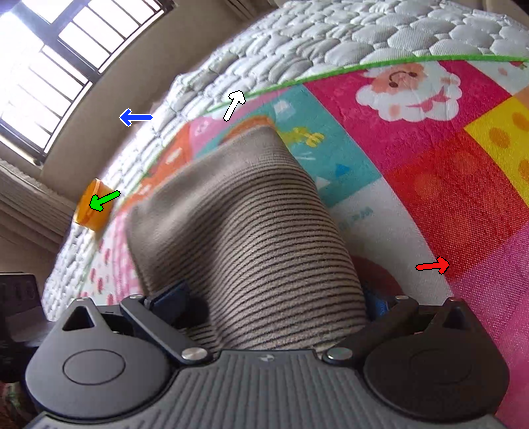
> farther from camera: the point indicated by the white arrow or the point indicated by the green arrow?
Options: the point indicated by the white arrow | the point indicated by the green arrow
the point indicated by the green arrow
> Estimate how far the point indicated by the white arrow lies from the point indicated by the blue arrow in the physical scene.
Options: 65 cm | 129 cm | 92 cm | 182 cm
129 cm
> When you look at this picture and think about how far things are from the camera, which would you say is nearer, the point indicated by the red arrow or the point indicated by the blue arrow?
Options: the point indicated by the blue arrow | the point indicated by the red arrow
the point indicated by the red arrow
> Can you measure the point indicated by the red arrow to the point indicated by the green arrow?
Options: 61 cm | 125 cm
61 cm
